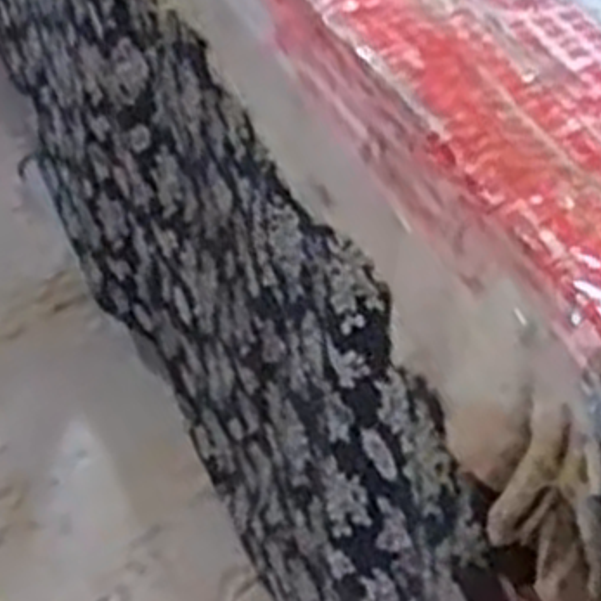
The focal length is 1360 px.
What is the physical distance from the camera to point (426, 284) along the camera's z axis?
0.625 metres

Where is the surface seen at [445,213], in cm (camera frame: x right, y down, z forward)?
(6.3, -3.8, 59.1)

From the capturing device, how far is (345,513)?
0.896 m

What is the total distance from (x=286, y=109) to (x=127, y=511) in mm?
769

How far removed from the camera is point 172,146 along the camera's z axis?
110.1 cm

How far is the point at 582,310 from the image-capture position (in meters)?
0.515

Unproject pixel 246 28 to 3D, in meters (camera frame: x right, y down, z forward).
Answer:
(-0.031, -0.157, 0.795)

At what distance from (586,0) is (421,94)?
4.78 inches

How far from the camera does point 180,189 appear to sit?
1.129 meters

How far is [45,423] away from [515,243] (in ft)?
3.248

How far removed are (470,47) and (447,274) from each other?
0.118 meters

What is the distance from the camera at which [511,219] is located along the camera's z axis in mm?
543

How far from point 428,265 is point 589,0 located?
0.174 m

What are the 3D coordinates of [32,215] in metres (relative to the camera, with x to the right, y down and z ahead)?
(-0.314, -0.100, 1.641)

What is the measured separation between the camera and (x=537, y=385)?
0.550 meters

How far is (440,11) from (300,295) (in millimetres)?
257

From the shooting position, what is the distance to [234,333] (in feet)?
3.565

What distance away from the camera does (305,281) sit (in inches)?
34.00
